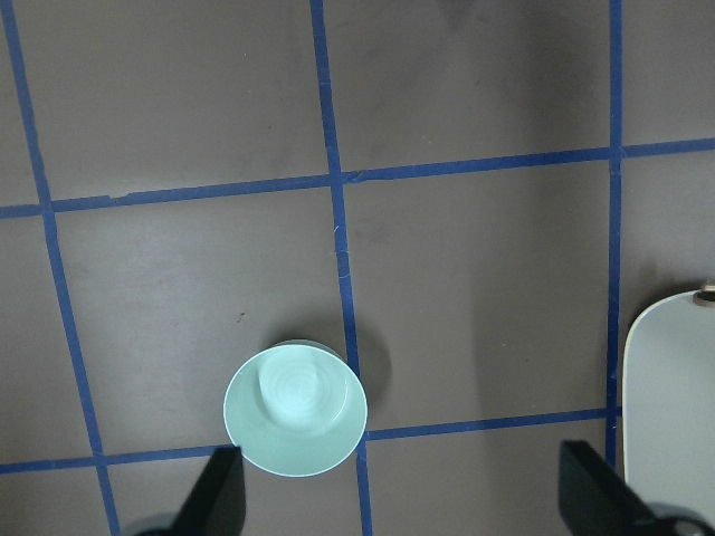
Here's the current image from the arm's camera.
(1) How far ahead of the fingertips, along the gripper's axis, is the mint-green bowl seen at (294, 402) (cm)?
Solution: about 30.7 centimeters
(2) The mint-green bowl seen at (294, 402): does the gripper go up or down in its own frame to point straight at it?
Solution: down
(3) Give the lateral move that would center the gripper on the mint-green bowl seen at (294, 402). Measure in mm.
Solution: 74 millimeters to the left
